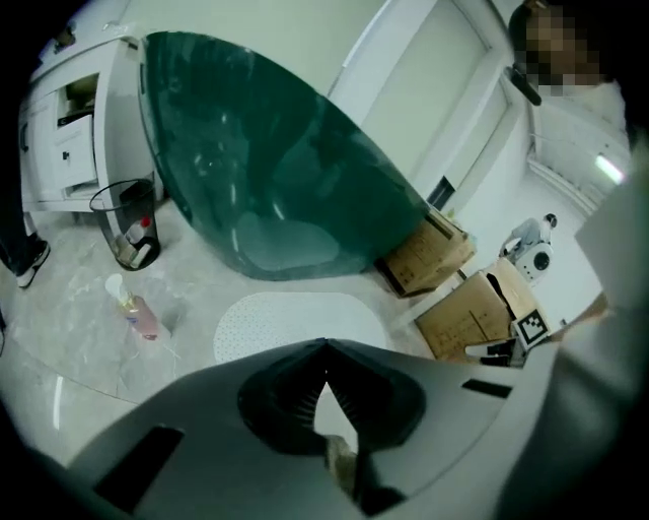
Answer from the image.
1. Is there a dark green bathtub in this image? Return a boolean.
true
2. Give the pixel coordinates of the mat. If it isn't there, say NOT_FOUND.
[300, 319]
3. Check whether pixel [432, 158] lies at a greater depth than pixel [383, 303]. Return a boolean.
true
